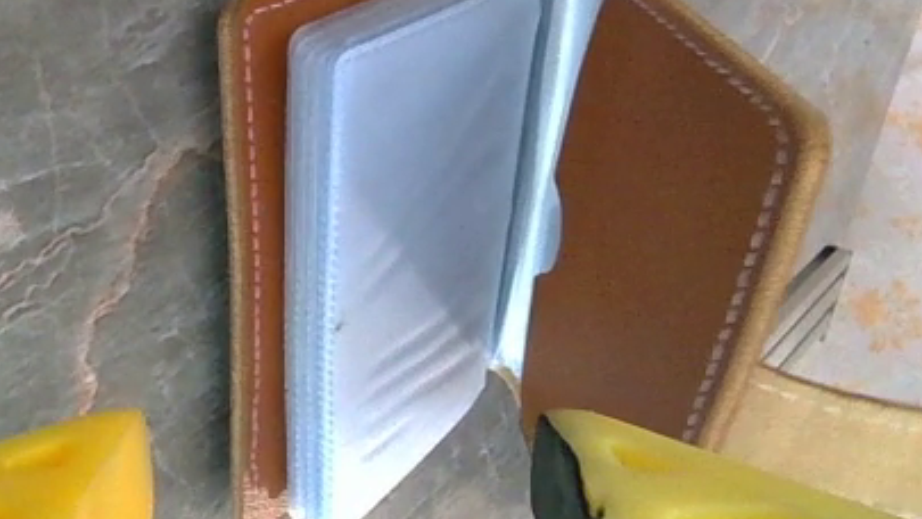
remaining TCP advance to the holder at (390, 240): 5 centimetres
